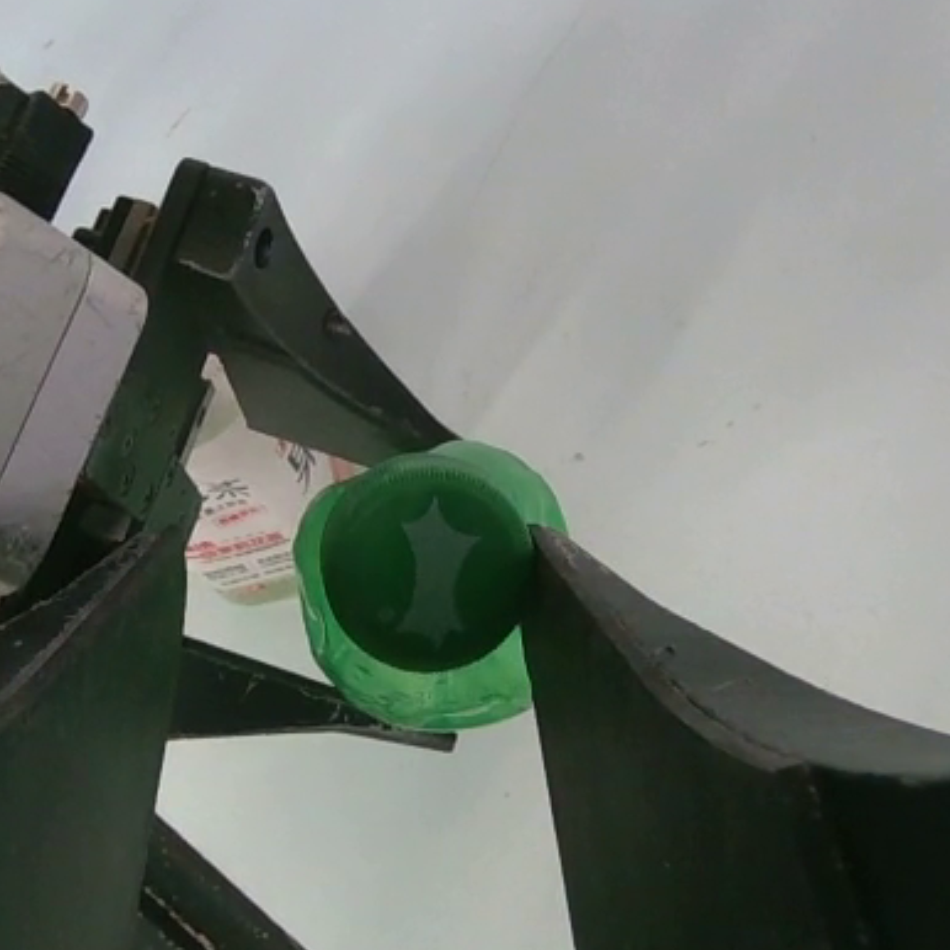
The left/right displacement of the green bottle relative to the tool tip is 1 centimeter to the right.
